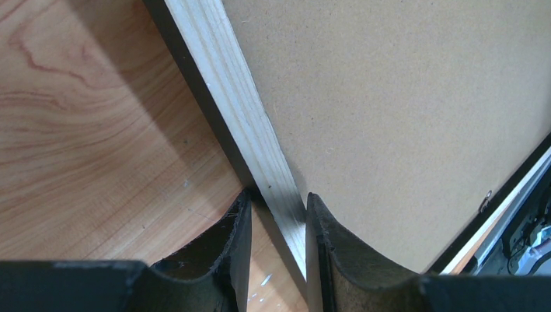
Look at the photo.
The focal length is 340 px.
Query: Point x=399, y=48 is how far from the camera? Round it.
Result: about 16 centimetres
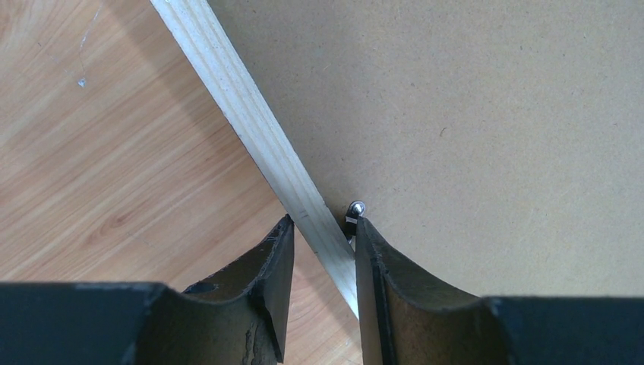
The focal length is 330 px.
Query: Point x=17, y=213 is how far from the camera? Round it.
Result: about 15 centimetres
